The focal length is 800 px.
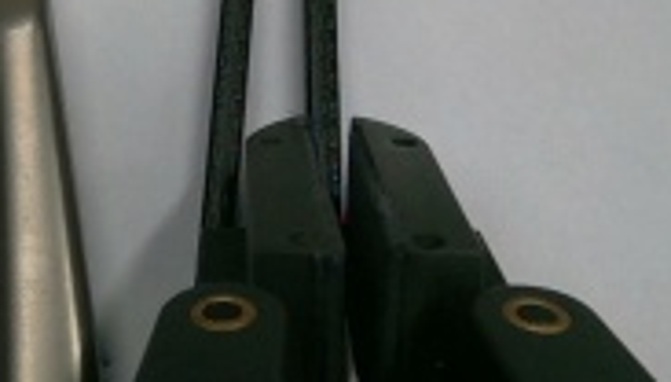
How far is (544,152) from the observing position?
0.409 ft

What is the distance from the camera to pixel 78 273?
0.106 metres

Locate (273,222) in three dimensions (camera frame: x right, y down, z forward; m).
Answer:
(-0.007, 0.003, 0.081)

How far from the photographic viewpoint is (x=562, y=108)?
12.8 cm

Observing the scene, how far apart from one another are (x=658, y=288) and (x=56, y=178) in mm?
87

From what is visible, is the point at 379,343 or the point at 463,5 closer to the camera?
the point at 379,343

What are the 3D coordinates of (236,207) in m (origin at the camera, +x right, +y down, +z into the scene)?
(-0.013, 0.002, 0.105)

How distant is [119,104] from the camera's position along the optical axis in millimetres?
119

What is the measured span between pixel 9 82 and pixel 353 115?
52 millimetres

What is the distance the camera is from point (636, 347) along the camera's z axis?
0.114m

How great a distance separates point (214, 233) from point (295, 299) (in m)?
0.013

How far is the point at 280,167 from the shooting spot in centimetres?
9.1

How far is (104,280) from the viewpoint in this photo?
10.8 cm

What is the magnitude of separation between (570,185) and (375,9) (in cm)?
4.1

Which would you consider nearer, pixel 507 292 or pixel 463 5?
pixel 507 292

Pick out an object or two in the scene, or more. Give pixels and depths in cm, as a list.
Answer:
- steel knife (5, 42): 11.6 cm

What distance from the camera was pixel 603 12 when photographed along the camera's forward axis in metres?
0.136

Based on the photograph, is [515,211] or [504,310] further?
[515,211]
